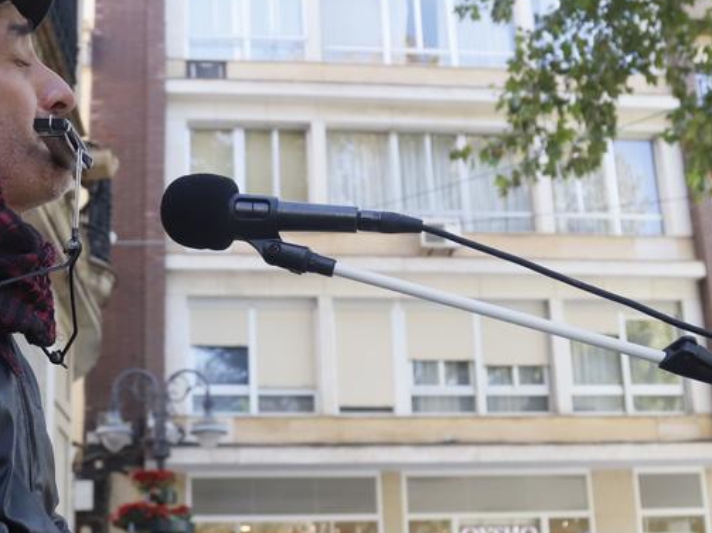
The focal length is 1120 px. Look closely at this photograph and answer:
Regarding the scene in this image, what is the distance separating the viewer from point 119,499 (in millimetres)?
18265

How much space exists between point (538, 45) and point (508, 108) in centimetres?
90

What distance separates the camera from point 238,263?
19366mm

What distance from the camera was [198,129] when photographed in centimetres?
2067

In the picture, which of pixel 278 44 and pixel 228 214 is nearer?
pixel 228 214

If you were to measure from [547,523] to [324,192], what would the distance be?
7054mm

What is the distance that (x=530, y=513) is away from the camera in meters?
19.9

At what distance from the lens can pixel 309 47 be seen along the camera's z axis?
21.2m

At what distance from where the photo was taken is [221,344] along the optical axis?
63.2 ft

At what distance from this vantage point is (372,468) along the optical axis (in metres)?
19.2

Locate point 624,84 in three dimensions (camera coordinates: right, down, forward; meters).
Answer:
(2.17, -1.46, 9.57)

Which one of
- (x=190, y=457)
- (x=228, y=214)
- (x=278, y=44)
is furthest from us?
(x=278, y=44)

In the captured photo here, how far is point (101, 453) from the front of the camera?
1706 cm

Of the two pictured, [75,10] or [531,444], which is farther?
[531,444]

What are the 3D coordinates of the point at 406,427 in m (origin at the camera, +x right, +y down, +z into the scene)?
(0.87, 2.80, 19.40)

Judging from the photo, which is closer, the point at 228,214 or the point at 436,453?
the point at 228,214

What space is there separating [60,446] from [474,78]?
12849mm

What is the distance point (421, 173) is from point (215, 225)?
18.7m

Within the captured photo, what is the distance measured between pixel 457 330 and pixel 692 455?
4.63 m

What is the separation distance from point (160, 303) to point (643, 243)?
8.98 meters

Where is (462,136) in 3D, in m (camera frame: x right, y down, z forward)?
(1.93, -2.37, 21.38)

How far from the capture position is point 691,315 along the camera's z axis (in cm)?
2100

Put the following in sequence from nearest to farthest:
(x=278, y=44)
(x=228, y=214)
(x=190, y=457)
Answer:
(x=228, y=214)
(x=190, y=457)
(x=278, y=44)
